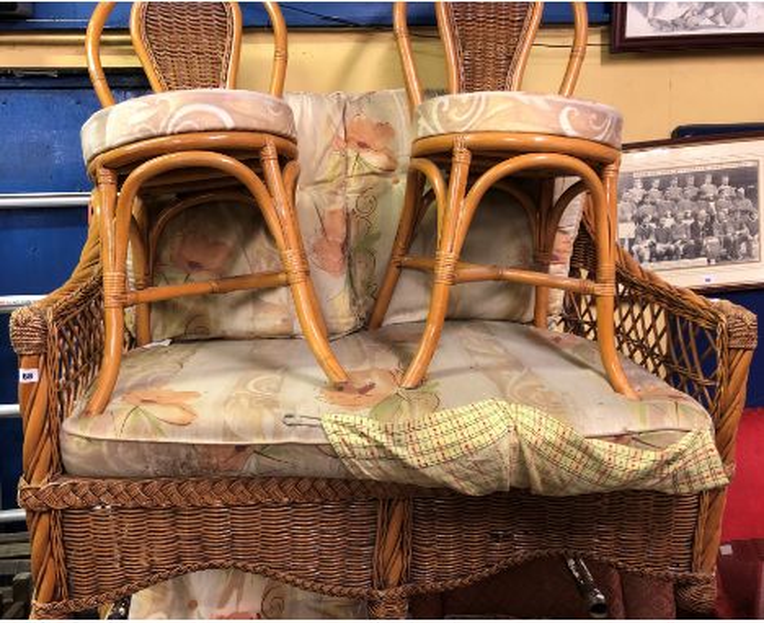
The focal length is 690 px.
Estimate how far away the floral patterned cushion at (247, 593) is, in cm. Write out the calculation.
Opposite edges: (130, 602), (365, 603)
Physical size ≈ 39.7 cm
Size in the image = √((365 − 130)² + (603 − 602)²) = 235 px
Depth = focal length × physical size / size in the image = 690 × 39.7 / 235 = 116.6 cm
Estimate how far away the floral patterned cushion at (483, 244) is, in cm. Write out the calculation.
Opposite edges: (385, 322), (575, 178)
Physical size ≈ 45.5 cm
Size in the image = √((575 − 385)² + (322 − 178)²) = 238 px
Depth = focal length × physical size / size in the image = 690 × 45.5 / 238 = 131.9 cm
